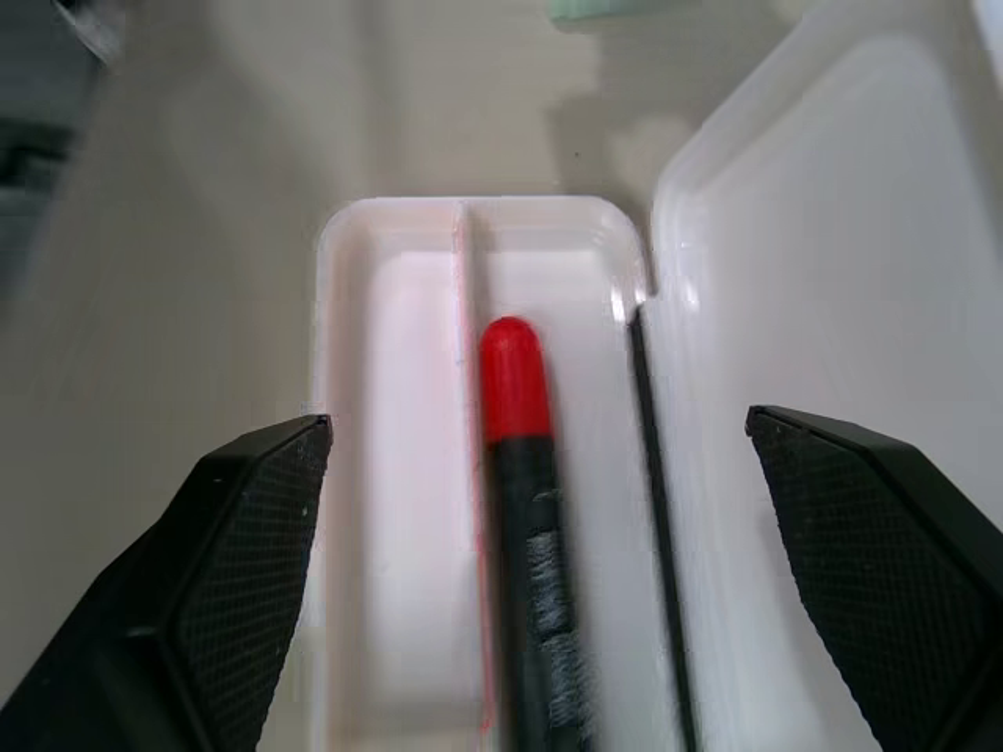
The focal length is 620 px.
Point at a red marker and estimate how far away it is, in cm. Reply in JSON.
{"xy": [541, 657], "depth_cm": 15.6}
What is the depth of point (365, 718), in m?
0.16
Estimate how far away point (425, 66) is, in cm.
22.1
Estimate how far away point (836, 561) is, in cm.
7.8
